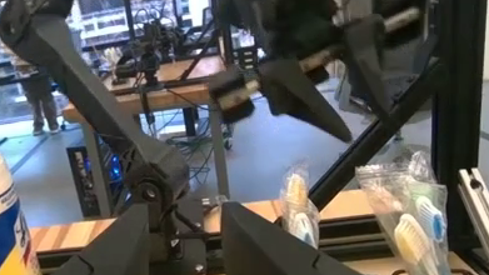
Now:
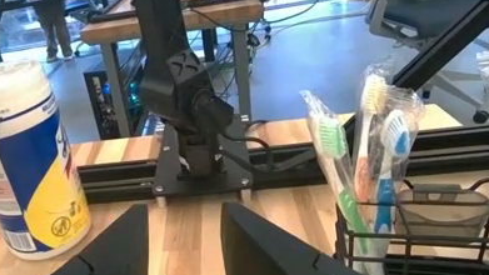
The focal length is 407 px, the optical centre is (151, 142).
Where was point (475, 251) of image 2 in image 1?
out of view
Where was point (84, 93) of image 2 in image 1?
[66, 167]
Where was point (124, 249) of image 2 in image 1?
on the gripper
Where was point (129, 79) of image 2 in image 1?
[110, 155]
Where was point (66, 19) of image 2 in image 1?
[54, 94]
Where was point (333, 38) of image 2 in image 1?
hidden
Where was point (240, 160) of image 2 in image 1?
[196, 246]
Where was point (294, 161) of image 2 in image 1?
hidden
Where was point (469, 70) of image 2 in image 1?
hidden
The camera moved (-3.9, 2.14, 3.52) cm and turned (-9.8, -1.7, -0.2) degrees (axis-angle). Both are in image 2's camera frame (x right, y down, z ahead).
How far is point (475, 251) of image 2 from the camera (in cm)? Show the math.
Same point in image 1: out of view, so can't triangulate
Depth ≈ 35.6 cm
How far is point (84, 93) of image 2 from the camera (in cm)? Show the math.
Same point in image 1: (66, 167)
Lens distortion: small
Without the rotation = (66, 167) rotated by (9.8, 1.7, 0.2) degrees = (78, 97)
Disparity in x = 78 − 84 = -6 px, too small to triangulate
Depth ≈ 360.2 cm
